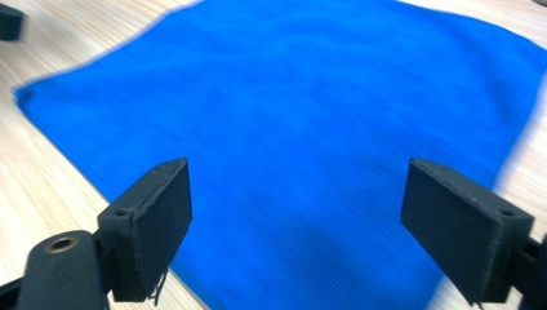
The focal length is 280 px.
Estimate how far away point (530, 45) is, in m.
0.230
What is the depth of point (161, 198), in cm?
7.5
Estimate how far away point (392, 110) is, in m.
0.199
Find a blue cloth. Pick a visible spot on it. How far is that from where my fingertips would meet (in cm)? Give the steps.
Where the fingertips would meet: pixel (295, 171), depth ≈ 11.2 cm
Blue cloth: pixel (298, 93), depth ≈ 21.0 cm
Forward = object depth - fingertip depth = 21.0 - 11.2 = 9.8 cm
Right of the fingertips ≈ 1.0 cm
Down from the fingertips ≈ -5.2 cm
Distance = sqrt(forward^2 + right^2 + down^2) = sqrt(9.8^2 + 1.0^2 + (-5.2)^2) = 11.1 cm
